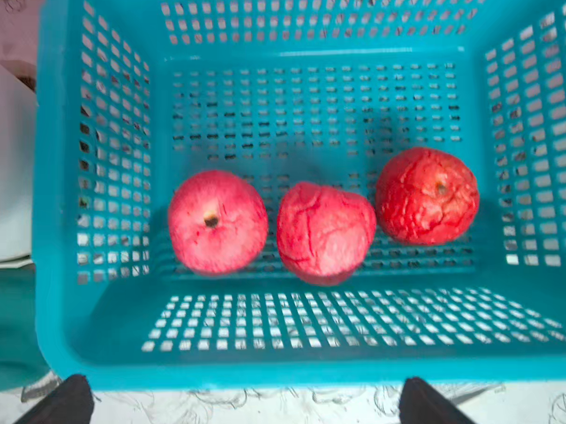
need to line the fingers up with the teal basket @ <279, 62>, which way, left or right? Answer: Right.
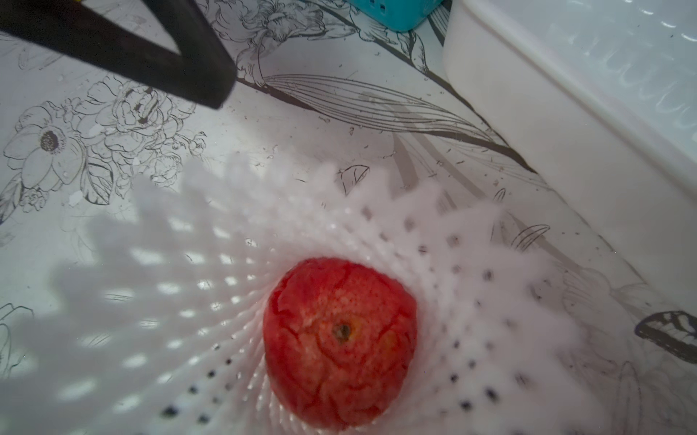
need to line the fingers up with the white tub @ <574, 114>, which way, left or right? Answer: Right.
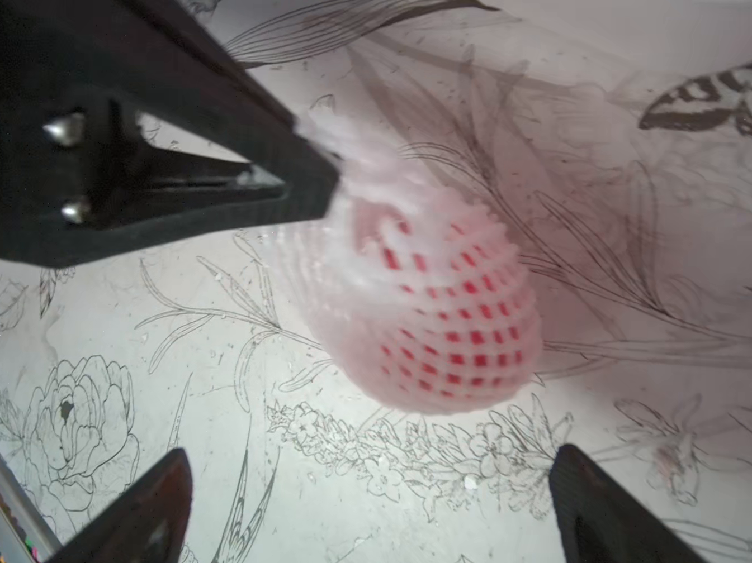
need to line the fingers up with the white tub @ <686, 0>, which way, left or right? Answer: Right.
